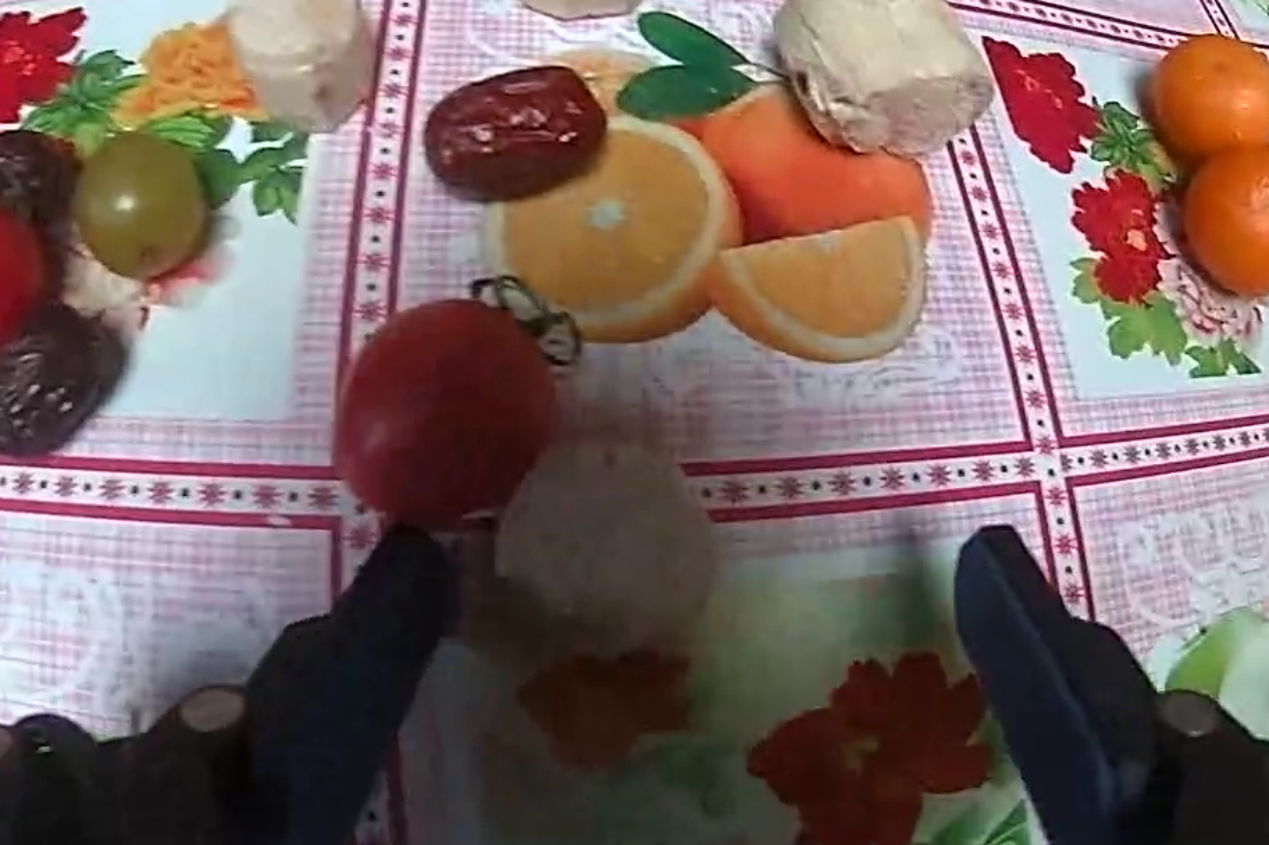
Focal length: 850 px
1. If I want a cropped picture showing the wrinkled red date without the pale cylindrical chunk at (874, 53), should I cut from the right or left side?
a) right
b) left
a)
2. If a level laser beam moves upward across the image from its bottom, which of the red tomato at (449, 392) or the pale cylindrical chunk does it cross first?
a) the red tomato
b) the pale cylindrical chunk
a)
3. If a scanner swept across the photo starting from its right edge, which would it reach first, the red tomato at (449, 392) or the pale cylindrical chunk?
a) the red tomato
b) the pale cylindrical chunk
b)
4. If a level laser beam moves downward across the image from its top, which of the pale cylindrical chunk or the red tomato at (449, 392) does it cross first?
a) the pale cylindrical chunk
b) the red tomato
a)
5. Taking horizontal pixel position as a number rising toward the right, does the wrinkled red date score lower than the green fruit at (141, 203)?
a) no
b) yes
a)
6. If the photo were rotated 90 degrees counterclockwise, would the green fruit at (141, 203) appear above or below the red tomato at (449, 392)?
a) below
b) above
a)
